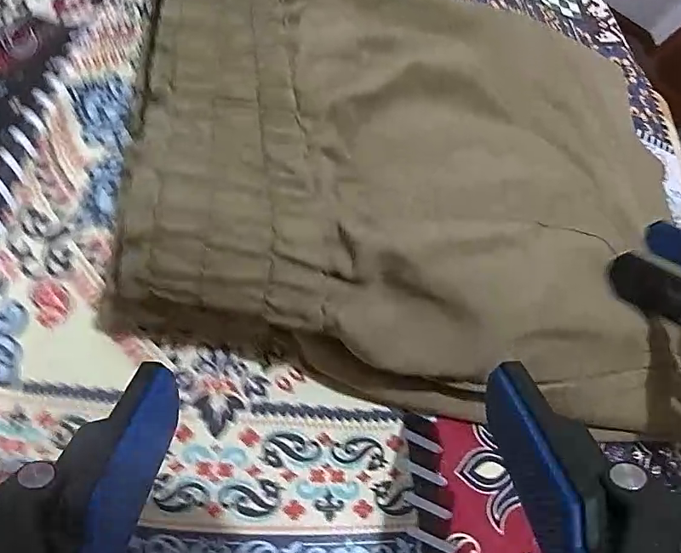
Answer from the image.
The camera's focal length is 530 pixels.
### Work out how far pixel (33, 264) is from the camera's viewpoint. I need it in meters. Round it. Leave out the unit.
0.15

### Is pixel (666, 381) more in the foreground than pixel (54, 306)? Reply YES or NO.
NO

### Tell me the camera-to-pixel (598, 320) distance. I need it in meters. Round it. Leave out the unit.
0.17

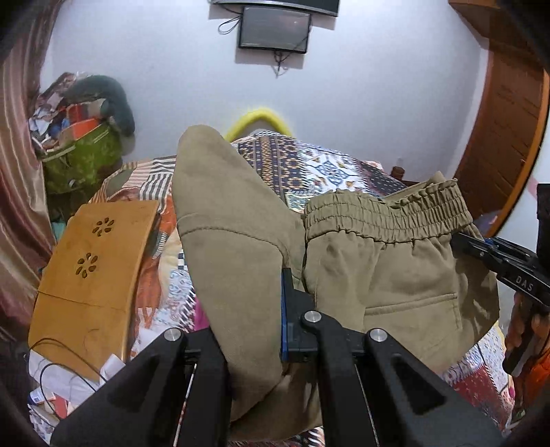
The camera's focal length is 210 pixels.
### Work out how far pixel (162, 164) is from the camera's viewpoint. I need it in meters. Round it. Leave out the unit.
0.74

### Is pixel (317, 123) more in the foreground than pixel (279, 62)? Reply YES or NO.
NO

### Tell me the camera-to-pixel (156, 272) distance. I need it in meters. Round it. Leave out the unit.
0.44

